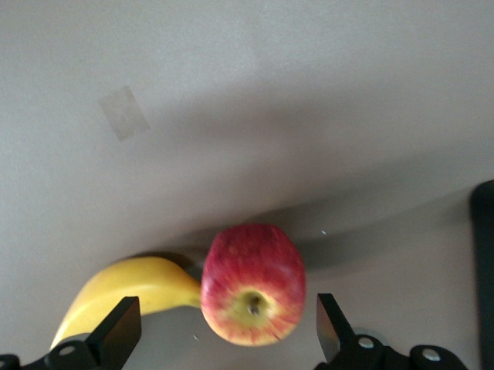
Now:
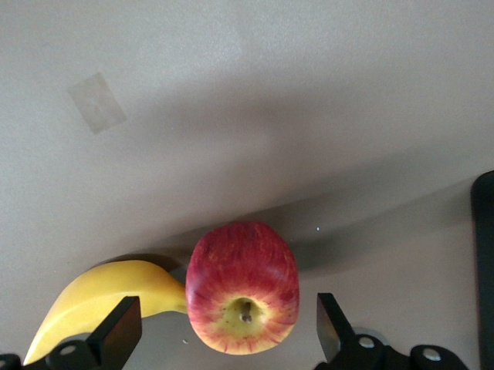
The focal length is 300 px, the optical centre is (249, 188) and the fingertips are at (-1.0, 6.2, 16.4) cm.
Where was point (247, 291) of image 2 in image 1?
[260, 285]
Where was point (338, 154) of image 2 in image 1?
[344, 161]
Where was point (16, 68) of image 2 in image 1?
[54, 82]
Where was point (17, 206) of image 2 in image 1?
[47, 206]
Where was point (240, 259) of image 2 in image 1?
[258, 255]
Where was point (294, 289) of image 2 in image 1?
[301, 288]
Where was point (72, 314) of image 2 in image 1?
[95, 306]
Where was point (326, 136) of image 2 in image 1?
[332, 144]
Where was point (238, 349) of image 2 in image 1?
[242, 339]
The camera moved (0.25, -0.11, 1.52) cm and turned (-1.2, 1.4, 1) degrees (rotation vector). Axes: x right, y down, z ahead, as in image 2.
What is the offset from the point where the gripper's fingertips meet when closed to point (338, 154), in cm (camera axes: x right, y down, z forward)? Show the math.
Match in image 1: (344, 161)
Lens distortion: small
With the camera's turn undone = (344, 161) rotated by (1.2, -1.4, -1) degrees = (336, 153)
Disparity in x = 336 - 338 = -2 px, too small to triangulate
Depth by eye ~ 18.8 cm
Right of the camera = (x - centre x) * depth / focal length = (338 - 249) * 18.8 / 300 = 5.6 cm
Down from the camera = (y - centre y) * depth / focal length = (154 - 188) * 18.8 / 300 = -2.1 cm
From the fingertips = (right, down, depth) - fingertips = (5.6, -2.1, 18.8) - (-1.0, 6.2, 16.4) = (6.6, -8.3, 2.4) cm
Would closing now pinch that exact spot? no
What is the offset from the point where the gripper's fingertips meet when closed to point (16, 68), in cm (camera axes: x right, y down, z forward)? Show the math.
Match in image 1: (54, 82)
Lens distortion: small
With the camera's turn undone = (54, 82) rotated by (1.2, -1.4, -1) degrees = (40, 77)
Disparity in x = 40 - 16 = 24 px
Pixels from centre = 40 - 249 = -209 px
Depth = (focal length * move right - pixels from centre * move ahead) / disparity = (300 * 0.25 - (-209) * 1.52) / 24 = (75 - (-317.68)) / 24 = 392.68 / 24 = 16.4 cm
Right of the camera ~ -12.9 cm
Down from the camera ~ -6.6 cm
From the fingertips = (right, down, depth) - fingertips = (-12.9, -6.6, 16.4) - (-1.0, 6.2, 16.4) = (-11.9, -12.8, 0.0) cm
Would closing now pinch that exact spot? no
